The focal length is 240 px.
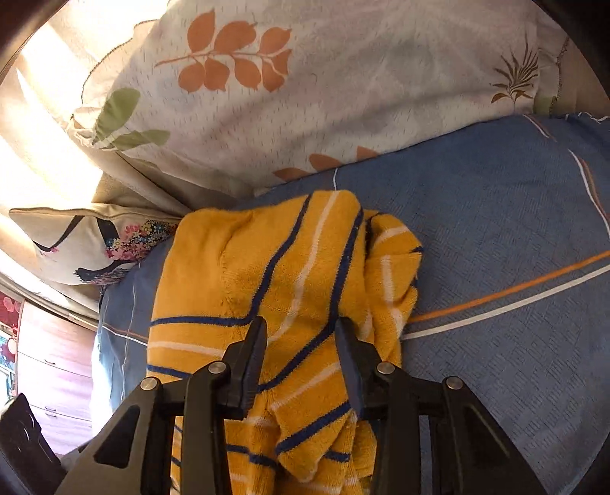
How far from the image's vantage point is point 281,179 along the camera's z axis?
9.45 inches

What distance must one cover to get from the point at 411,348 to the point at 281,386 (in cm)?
7.5

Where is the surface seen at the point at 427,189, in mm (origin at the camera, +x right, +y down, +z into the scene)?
(92, -54, 148)

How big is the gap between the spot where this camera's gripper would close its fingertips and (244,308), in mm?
40

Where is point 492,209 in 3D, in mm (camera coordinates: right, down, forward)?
(127, -35, 114)

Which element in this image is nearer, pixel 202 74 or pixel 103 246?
pixel 202 74

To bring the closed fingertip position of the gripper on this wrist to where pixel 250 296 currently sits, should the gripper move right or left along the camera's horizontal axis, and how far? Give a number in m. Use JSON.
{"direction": "left", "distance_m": 0.033}

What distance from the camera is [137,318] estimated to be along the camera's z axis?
1.027ft

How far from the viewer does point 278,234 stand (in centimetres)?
15.5

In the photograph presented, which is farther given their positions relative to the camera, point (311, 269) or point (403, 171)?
point (403, 171)

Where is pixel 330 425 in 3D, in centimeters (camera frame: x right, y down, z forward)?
(1.4, 7.8, 9.1)

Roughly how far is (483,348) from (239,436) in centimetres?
14.3

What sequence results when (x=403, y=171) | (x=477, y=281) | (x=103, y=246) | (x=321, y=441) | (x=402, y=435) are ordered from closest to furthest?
(x=402, y=435)
(x=321, y=441)
(x=477, y=281)
(x=403, y=171)
(x=103, y=246)

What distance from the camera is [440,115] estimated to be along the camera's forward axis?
139 mm

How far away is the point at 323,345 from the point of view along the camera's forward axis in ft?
0.386

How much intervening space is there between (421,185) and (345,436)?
16.9cm

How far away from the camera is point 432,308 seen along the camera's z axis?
119mm

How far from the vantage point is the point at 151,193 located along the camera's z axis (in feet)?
0.978

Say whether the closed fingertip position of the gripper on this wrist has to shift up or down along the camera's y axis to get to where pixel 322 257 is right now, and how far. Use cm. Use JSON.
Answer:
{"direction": "up", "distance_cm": 3.9}

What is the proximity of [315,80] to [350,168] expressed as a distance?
91 millimetres

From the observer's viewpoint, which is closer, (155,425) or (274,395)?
(155,425)

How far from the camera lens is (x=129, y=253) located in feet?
1.095

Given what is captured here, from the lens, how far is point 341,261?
12.3 centimetres

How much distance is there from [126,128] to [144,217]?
0.221 meters

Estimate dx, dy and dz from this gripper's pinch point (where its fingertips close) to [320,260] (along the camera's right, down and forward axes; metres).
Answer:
(0.009, -0.037, -0.001)

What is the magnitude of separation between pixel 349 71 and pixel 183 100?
11.9 centimetres

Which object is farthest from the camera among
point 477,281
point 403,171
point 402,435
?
point 403,171
